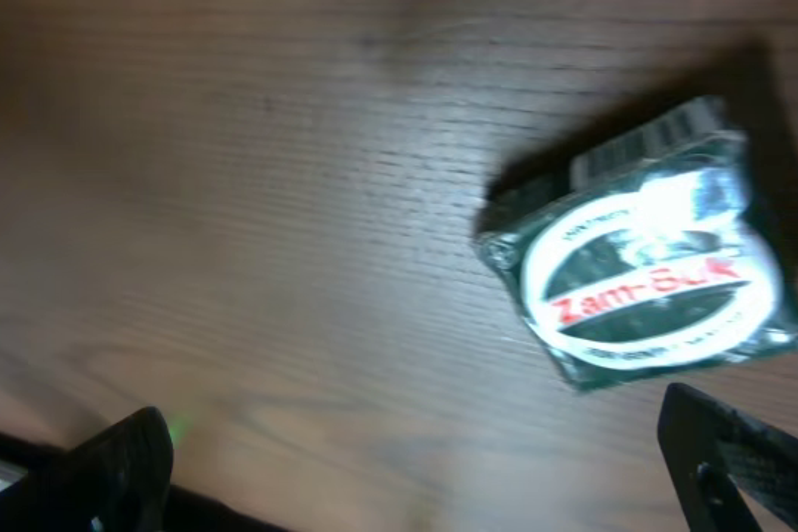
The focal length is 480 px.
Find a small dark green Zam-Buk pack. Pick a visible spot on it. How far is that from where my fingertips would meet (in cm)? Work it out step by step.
Where the fingertips would meet: at (401, 440), depth ≈ 9.5 cm
Small dark green Zam-Buk pack: at (634, 260), depth ≈ 11.1 cm
Forward = object depth − fingertip depth = 11.1 − 9.5 = 1.6 cm
Right of the fingertips ≈ 5.4 cm
Down from the fingertips ≈ -3.6 cm
Straight-line distance = √(forward² + right² + down²) = √(1.6² + 5.4² + (-3.6)²) = 6.7 cm
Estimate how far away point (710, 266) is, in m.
0.11
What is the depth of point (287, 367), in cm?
23.1
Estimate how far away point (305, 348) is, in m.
0.22
